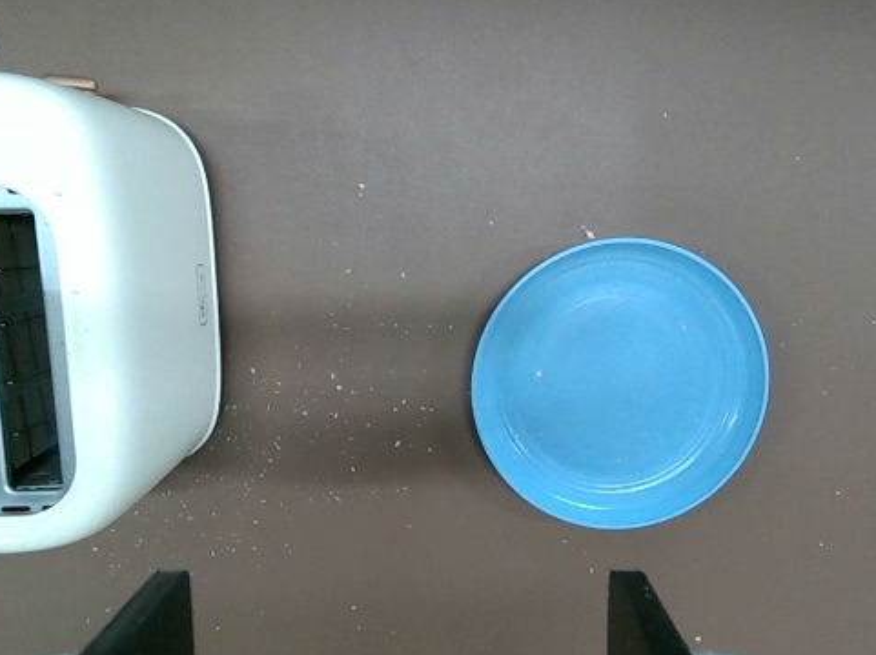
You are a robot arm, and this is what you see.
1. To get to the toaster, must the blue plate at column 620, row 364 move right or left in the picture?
Left.
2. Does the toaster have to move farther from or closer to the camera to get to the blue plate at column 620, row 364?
Farther.
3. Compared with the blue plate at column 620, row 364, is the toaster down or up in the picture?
Up.
